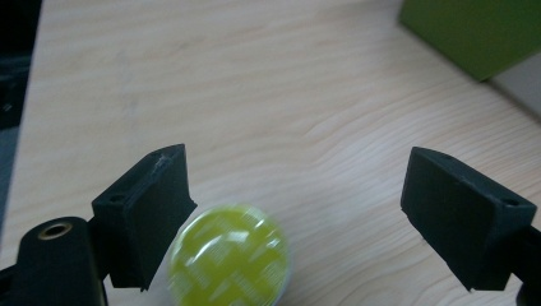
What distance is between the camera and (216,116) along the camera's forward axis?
22.5 cm

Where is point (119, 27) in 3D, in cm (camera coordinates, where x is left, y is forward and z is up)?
(17.0, 30.8, 14.1)

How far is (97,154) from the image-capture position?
203mm

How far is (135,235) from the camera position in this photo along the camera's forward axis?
6.8 centimetres

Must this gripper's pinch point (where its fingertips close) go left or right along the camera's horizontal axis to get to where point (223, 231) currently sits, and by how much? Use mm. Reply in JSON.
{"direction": "left", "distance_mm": 34}

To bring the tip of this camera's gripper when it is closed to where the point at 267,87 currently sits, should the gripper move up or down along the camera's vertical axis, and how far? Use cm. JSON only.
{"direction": "up", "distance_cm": 6.6}

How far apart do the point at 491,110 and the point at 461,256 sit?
219 millimetres

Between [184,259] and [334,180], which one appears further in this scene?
[334,180]

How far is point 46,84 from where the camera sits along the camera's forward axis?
250 mm

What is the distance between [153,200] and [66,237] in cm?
2.1

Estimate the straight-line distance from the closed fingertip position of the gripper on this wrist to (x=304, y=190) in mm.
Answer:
75

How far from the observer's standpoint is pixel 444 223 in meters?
0.079

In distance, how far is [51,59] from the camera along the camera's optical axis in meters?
0.273

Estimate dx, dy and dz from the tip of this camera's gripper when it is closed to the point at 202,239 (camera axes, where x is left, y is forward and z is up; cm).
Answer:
(4.5, 3.0, -3.7)

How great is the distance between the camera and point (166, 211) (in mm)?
83

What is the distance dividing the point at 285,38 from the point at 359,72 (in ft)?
0.289

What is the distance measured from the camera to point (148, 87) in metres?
0.247

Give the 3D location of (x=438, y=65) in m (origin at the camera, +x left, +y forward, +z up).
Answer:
(-0.164, 0.268, 0.086)

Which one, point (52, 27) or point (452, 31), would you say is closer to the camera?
point (452, 31)

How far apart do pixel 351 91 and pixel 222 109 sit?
0.114m

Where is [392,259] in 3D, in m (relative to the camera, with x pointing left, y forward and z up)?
(-0.070, 0.160, -0.061)

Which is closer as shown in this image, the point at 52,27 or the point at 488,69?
the point at 488,69

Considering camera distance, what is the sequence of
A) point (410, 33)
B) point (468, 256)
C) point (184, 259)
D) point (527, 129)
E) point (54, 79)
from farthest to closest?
point (410, 33)
point (54, 79)
point (527, 129)
point (184, 259)
point (468, 256)

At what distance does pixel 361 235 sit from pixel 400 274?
0.029 meters

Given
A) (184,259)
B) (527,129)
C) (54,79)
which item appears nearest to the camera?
(184,259)

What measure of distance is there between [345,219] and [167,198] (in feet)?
0.400

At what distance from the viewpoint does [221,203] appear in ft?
0.590
